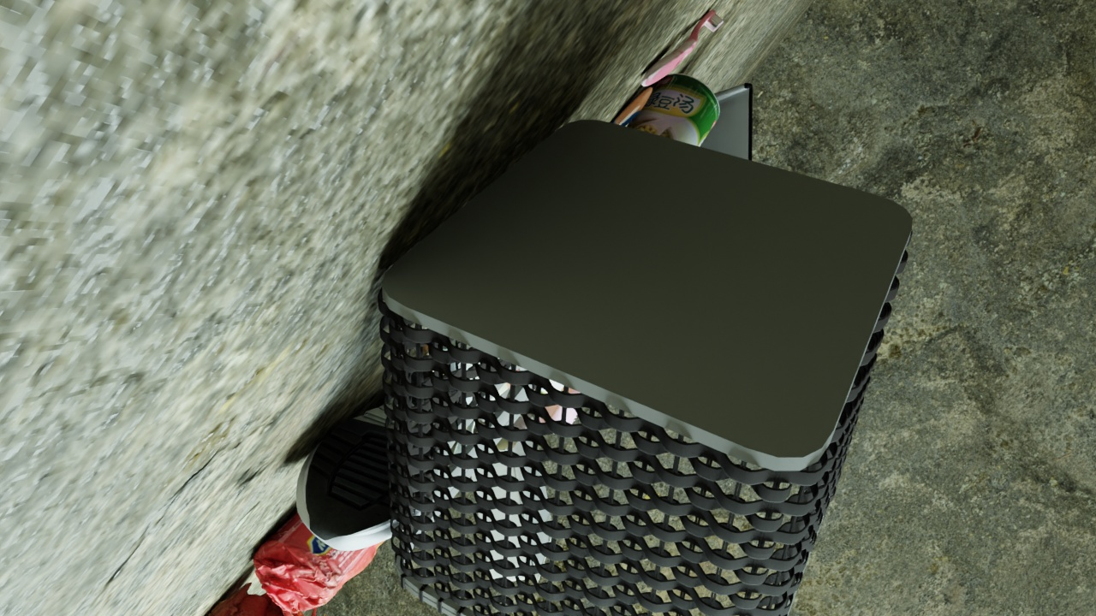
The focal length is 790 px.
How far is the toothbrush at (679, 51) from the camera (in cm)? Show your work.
Edge pixels: (644, 87), (717, 14)
Physical span across the view ≈ 8.8 cm
Span in pixels = √((717 - 644)² + (87 - 14)²) = 103 px
Distance = focal length × physical span / span in pixels = 790 × 8.8 / 103 = 67.5 cm
